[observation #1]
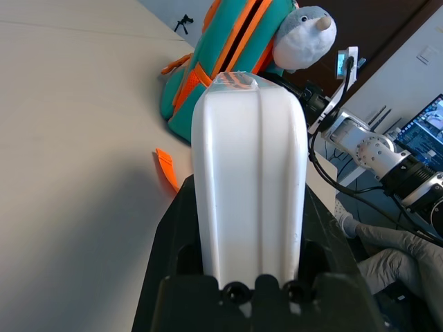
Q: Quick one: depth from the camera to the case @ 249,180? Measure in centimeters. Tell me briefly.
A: That's 7.0 cm.
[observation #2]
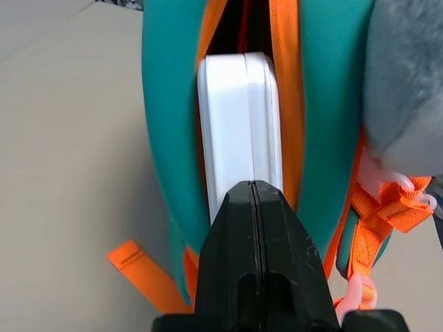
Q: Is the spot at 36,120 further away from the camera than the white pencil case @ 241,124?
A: yes
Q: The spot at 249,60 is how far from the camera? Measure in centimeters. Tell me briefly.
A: Estimated at 11.7 cm.
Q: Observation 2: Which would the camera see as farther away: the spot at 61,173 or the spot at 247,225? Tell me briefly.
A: The spot at 61,173 is deeper.
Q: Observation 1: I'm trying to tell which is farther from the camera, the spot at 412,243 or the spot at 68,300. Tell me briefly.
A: My answer is the spot at 412,243.
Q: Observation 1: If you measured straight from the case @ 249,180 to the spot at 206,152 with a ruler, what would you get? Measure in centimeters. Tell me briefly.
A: Roughly 1.3 cm in a straight line.
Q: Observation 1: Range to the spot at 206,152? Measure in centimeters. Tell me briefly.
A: 6.7 cm from the camera.
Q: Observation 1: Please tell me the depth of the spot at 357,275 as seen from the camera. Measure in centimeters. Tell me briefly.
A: Around 6.2 cm.
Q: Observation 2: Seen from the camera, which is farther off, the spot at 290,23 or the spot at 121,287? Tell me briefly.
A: I'd go with the spot at 121,287.
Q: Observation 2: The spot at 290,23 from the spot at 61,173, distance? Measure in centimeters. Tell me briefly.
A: It comes to 28.4 cm.
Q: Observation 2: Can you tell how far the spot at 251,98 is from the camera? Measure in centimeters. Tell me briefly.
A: About 11.4 cm from the camera.
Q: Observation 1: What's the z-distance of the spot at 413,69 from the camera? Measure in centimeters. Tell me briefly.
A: 222.1 cm.
